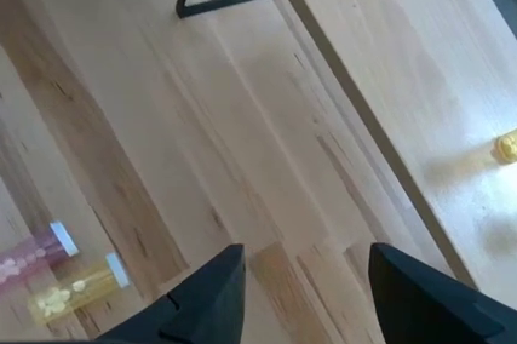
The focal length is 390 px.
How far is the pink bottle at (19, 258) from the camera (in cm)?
26.8
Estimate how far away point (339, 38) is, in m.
0.254
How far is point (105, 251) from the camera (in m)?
0.299
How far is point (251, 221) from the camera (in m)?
0.354
